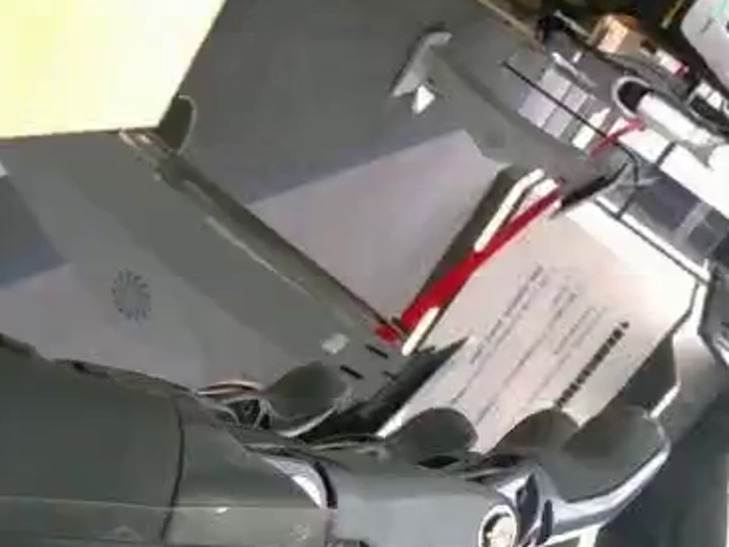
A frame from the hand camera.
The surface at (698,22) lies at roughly 1808 millimeters from the camera.
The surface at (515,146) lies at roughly 3388 millimeters from the camera.
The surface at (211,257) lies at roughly 1592 millimeters from the camera.
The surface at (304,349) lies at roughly 1515 millimeters from the camera.
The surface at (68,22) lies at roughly 609 millimeters from the camera.
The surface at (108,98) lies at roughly 715 millimeters from the camera.
